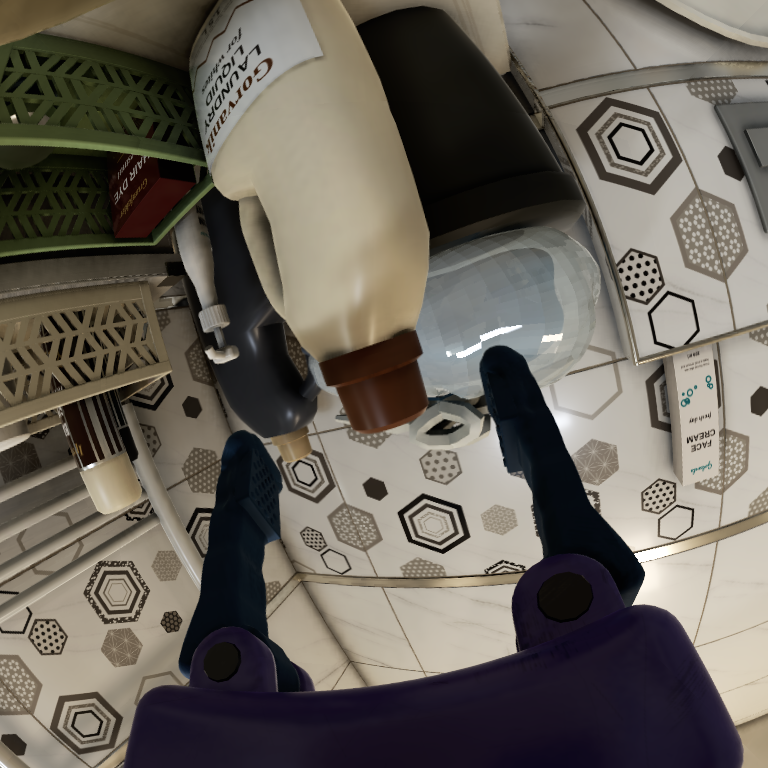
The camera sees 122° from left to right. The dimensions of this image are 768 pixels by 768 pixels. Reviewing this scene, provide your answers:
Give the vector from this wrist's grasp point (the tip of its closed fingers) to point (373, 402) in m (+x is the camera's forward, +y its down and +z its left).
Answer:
(0.028, -0.006, 0.001)

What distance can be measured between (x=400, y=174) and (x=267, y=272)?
0.100 meters

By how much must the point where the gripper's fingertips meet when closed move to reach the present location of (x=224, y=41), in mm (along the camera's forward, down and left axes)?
(-8, -215, 89)

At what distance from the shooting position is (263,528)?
0.106 m

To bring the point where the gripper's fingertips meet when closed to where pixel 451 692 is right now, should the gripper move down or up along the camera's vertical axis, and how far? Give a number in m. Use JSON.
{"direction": "down", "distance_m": 0.022}

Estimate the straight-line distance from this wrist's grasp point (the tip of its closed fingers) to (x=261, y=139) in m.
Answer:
0.141

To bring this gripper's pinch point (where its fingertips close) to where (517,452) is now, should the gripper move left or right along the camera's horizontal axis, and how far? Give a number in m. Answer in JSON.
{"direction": "right", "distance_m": 0.043}

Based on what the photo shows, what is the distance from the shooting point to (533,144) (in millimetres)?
191

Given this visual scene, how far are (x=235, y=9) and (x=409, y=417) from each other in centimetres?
25.9

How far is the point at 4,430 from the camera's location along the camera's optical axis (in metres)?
0.185

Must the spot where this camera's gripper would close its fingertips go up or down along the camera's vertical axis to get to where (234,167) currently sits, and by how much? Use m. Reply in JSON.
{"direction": "up", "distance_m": 0.130}

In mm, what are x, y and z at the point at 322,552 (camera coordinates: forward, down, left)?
(646, 330, 120)

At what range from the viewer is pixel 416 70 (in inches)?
7.49

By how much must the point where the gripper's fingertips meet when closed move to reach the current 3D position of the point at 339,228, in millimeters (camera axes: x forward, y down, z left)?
(-3, -76, 13)

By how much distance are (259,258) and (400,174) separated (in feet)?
0.336

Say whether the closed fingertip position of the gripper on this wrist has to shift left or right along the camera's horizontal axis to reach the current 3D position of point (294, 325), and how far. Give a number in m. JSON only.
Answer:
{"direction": "left", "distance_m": 0.040}

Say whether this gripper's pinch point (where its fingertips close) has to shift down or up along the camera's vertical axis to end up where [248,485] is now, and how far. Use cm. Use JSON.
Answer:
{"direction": "down", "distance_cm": 1.7}

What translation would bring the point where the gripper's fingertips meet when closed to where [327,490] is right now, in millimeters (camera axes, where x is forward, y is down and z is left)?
(461, 168, 93)

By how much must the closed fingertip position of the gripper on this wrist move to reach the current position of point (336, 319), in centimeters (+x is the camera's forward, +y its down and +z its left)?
(1.7, -4.2, 1.6)

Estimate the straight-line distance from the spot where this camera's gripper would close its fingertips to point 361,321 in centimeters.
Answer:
4.3
